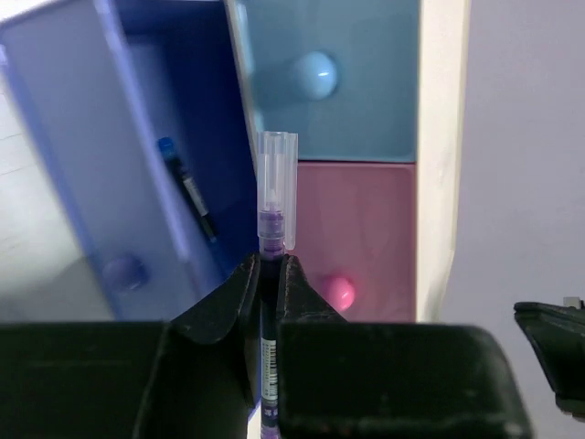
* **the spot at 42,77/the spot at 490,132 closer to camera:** The spot at 42,77.
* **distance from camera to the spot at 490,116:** 0.467 m.
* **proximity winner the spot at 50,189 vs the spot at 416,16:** The spot at 416,16.
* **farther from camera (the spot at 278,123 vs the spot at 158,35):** The spot at 158,35.
